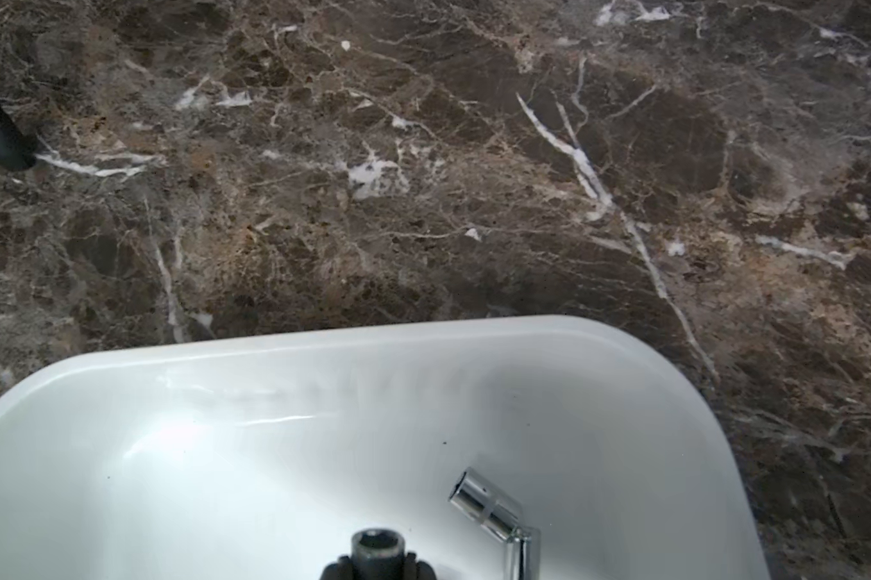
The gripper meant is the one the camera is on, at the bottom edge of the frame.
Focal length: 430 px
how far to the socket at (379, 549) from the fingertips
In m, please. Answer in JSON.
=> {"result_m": 0.012}
